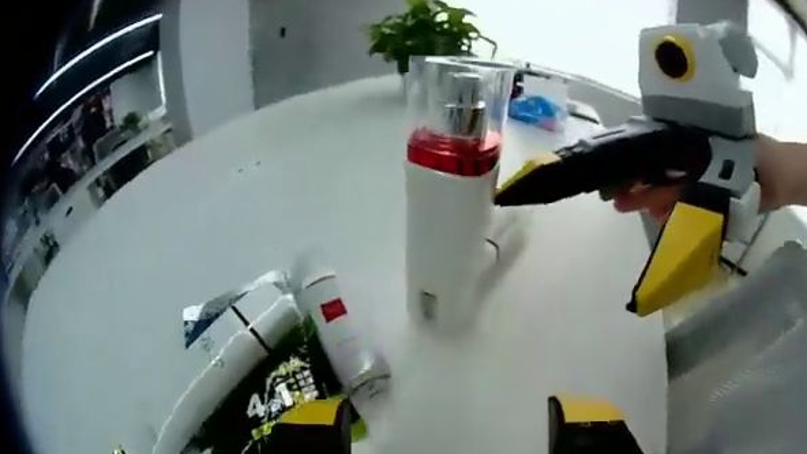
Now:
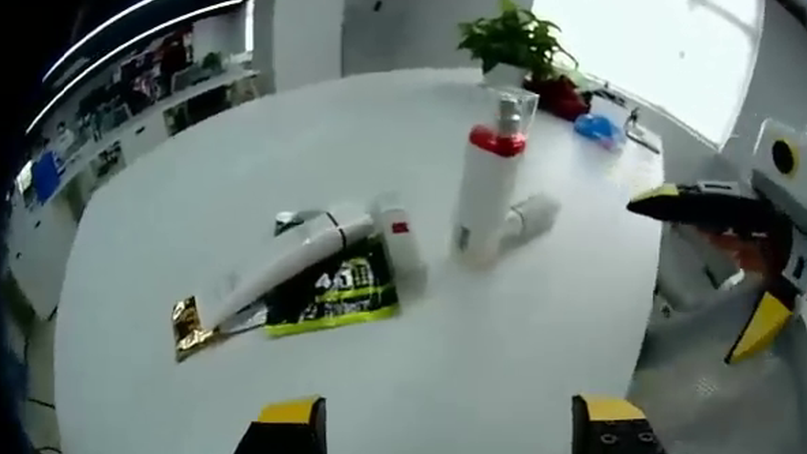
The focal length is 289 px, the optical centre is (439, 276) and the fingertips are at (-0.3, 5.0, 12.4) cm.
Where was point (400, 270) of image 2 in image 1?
[348, 376]
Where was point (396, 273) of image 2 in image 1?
[344, 380]
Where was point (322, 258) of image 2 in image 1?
[245, 374]
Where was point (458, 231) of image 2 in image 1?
[419, 297]
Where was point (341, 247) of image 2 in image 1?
[264, 352]
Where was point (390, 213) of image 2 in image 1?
[317, 286]
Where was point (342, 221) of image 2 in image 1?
[254, 315]
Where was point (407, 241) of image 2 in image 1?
[347, 329]
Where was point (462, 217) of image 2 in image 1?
[419, 276]
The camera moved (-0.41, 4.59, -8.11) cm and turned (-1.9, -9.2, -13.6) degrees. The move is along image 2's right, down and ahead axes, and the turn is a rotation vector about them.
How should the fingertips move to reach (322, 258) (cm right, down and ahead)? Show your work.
Match in image 1: (245, 374)
Lens distortion: too large to triangulate
Depth by eye: about 24.7 cm
Right of the camera: about -10.7 cm
Down from the camera: about -1.7 cm
From the fingertips = (right, down, depth) - fingertips = (-10.7, -1.7, 24.7) - (-0.3, 5.0, 12.4) = (-10.4, -6.7, 12.3) cm
Would closing now pinch that exact spot? no
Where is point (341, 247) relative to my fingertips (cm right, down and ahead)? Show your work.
Match in image 1: (264, 352)
Lens distortion: too large to triangulate
Depth by eye: about 25.4 cm
Right of the camera: about -9.0 cm
Down from the camera: about -2.7 cm
From the fingertips = (right, down, depth) - fingertips = (-9.0, -2.7, 25.4) - (-0.3, 5.0, 12.4) = (-8.7, -7.7, 13.0) cm
Would closing now pinch that exact spot? no
